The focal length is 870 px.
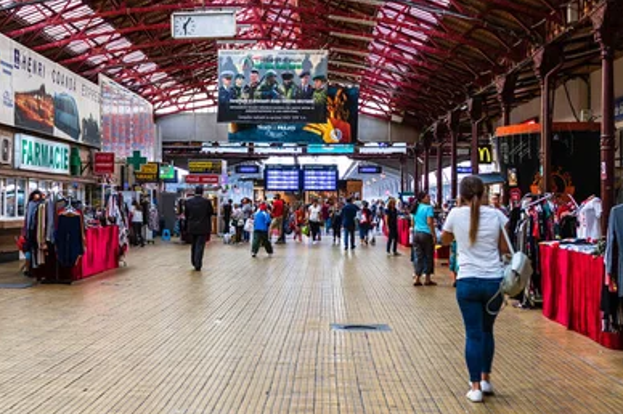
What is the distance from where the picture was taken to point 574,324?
9864 millimetres

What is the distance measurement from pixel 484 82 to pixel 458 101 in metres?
5.02

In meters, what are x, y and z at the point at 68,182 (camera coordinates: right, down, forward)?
(-7.54, -0.77, 26.74)

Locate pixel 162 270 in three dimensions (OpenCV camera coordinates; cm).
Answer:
(-310, 132, 1812)

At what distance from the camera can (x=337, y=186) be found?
38.6m

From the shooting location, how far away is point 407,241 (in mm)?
29684

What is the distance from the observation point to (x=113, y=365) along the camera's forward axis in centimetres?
745

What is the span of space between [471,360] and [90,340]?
4196 millimetres

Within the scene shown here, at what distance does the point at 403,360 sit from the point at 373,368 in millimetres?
487

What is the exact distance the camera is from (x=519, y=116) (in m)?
36.1

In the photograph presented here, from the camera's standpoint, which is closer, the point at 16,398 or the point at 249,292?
the point at 16,398

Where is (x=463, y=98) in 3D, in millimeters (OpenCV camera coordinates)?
(5655, -4051, 32834)

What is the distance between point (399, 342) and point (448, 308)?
310 cm

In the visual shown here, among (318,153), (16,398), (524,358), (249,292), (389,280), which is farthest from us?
(318,153)

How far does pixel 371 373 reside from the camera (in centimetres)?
723

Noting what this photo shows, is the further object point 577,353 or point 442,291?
point 442,291

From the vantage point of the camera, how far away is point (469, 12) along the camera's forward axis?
23.1m

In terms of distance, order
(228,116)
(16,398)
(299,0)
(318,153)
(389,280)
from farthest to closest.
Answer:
(318,153), (299,0), (228,116), (389,280), (16,398)

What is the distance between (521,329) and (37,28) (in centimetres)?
1754

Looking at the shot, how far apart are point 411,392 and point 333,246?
23558mm

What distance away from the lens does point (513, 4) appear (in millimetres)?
19327

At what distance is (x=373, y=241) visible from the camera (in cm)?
3192

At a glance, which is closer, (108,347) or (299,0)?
(108,347)
